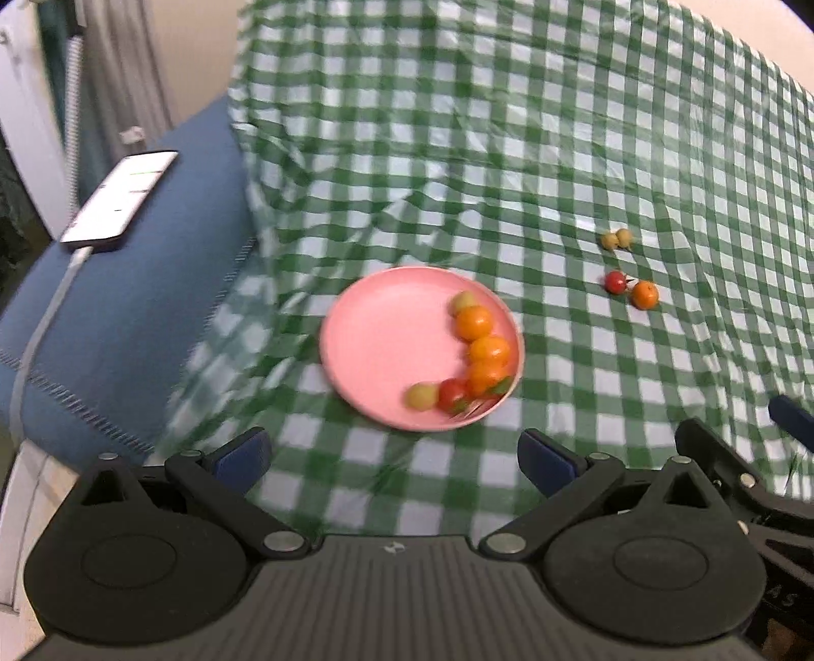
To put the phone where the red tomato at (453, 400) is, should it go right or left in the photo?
right

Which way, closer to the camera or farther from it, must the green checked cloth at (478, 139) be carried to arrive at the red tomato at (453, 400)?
closer

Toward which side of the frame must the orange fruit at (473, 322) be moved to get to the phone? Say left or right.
left

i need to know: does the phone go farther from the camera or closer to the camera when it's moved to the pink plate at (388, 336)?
farther

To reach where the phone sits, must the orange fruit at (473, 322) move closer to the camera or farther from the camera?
closer

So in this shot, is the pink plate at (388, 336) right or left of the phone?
right

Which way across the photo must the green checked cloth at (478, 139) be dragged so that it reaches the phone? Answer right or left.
left

